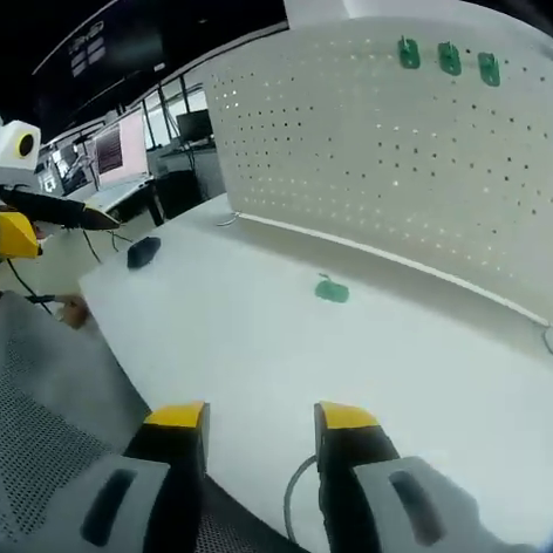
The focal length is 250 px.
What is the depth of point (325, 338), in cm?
26.8
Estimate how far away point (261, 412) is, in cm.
21.2
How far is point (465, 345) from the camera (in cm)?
21.3
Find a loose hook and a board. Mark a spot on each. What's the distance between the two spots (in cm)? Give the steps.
Loose hook: pixel (332, 288), depth ≈ 31.5 cm
Board: pixel (336, 152), depth ≈ 31.4 cm
Difference in the image plane ≈ 20.1 cm
Depth difference = 31.5 - 31.4 = 0.1 cm
Distance = √(difference in the image plane² + depth difference²) = √(20.1² + 0.1²) = 20.1 cm
